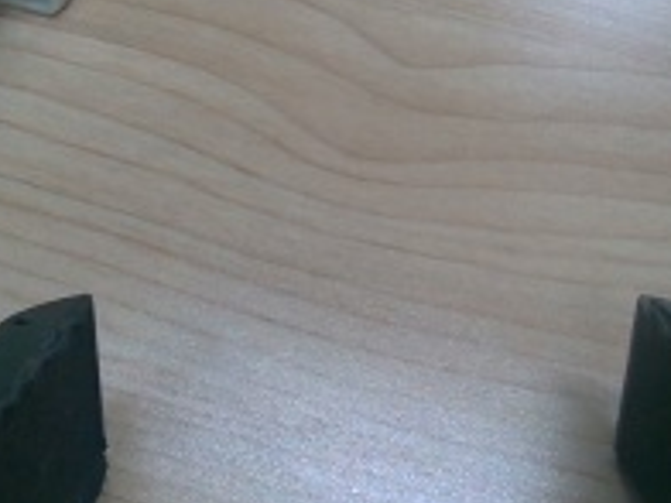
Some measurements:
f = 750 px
Between the surface at column 508, row 436 and the surface at column 439, row 128, the nearer to the camera turns out to be the surface at column 508, row 436.
Between the surface at column 344, row 25 and the surface at column 5, row 176, the nearer to the camera turns out to be the surface at column 5, row 176.
Relative to the camera, the surface at column 316, row 152 sits at a depth of 5.2 in.
The camera is separated from the surface at column 480, row 251 by 4.8 in.
distance from the surface at column 344, row 25 to the surface at column 142, row 135 is roughly 1.8 in
Measured in 3D, the distance from the surface at column 439, row 128 to the surface at column 5, row 176 is 3.0 in.
Looking through the camera, the surface at column 142, row 135 is about 5.2 in away.
